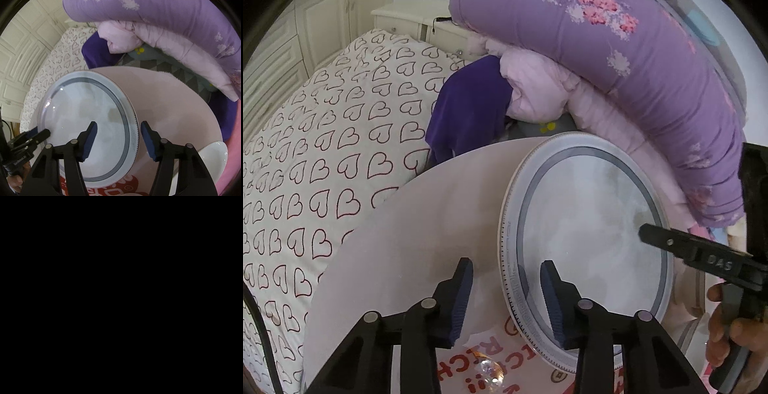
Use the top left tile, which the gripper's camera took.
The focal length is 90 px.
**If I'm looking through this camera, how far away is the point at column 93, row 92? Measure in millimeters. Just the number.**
142

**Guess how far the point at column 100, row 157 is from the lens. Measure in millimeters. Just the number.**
126

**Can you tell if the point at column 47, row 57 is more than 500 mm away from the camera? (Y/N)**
Y

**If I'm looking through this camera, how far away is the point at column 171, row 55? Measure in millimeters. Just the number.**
330

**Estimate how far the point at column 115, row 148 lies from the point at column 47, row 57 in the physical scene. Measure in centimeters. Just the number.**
177.0

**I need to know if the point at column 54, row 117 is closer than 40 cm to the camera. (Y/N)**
Y

